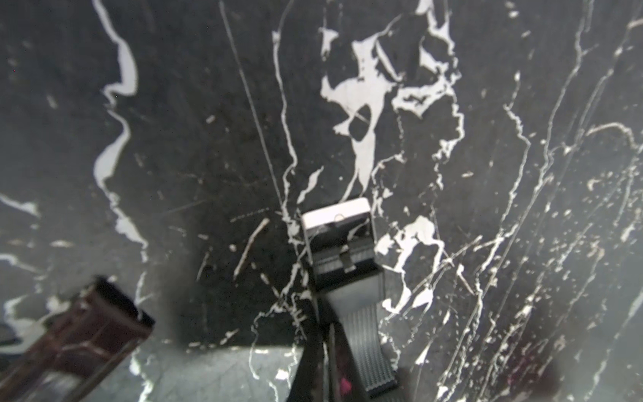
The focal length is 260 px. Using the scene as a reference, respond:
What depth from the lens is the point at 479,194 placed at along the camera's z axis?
3.87 inches

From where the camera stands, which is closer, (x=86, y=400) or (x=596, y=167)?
(x=86, y=400)

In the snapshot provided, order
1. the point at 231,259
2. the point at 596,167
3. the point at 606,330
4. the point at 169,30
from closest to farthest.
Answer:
the point at 169,30
the point at 231,259
the point at 596,167
the point at 606,330

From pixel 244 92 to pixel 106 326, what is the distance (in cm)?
6.5

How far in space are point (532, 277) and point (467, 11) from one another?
0.416ft

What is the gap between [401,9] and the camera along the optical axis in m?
0.07

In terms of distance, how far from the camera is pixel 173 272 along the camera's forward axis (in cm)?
7.3

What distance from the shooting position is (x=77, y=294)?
2.66 inches

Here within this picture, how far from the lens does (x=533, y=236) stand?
4.66 inches

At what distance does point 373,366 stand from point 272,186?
0.09 meters

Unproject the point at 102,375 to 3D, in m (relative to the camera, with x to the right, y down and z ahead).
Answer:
(-0.058, 0.043, 0.071)

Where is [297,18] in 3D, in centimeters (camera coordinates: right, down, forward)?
(-0.6, -4.0, 6.0)

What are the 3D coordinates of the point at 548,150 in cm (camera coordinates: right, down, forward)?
(9.2, -1.9, 10.0)

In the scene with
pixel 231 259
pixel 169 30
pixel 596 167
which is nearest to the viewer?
pixel 169 30

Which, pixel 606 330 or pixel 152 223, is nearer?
pixel 152 223

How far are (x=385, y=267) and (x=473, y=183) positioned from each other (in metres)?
0.04

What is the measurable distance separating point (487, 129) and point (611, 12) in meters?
0.06

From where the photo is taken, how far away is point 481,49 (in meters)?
0.08

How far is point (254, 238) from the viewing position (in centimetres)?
7.6

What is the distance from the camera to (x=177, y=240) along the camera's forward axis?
0.229 feet

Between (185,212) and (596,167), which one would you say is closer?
(185,212)

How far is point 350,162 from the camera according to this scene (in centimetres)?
7.7

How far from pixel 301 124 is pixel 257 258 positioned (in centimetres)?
4.0
